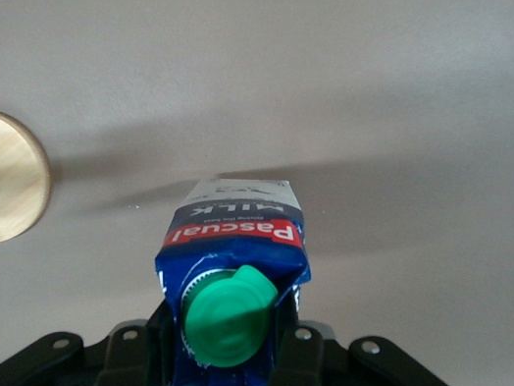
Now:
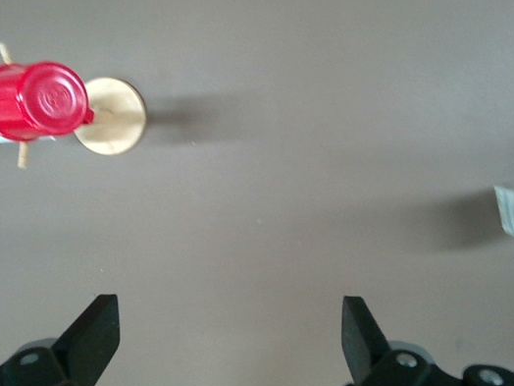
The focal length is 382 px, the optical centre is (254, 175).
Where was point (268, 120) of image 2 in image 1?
[262, 152]
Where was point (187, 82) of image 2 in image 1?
[112, 103]
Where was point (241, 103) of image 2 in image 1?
[212, 128]
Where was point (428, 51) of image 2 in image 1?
out of view
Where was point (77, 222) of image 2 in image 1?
out of view
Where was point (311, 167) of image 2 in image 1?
[344, 223]
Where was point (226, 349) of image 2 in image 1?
out of view
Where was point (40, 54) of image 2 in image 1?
out of view
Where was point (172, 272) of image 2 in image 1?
out of view
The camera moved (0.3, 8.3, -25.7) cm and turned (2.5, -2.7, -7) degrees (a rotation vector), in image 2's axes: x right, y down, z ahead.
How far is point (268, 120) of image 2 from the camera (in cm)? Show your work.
Same point in image 1: (262, 152)
Lens distortion: small
Corrected for the turn = (262, 152) rotated by (-2.5, 2.7, 7) degrees = (282, 171)
Parallax in y = 171 - 120 = 51 px
Pixels from centre = 171 - 175 = -4 px
Depth = (focal length × move down - pixels from centre × move ahead) / parallax = (382 × 8.3 - (-4) × (-25.7)) / 51 = (3170.6 - 102.8) / 51 = 3067.8 / 51 = 60.2 cm
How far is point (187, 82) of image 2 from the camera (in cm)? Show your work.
Same point in image 1: (112, 103)
Lens distortion: small
Corrected for the turn = (112, 103) rotated by (-2.5, 2.7, 7) degrees = (142, 106)
Parallax in x = 142 - 187 = -45 px
Pixels from centre = 142 - 254 = -112 px
Depth = (focal length × move right - pixels from centre × move ahead) / parallax = (382 × 0.3 - (-112) × (-25.7)) / (-45) = (114.6 - 2878.4) / (-45) = -2763.8 / (-45) = 61.4 cm
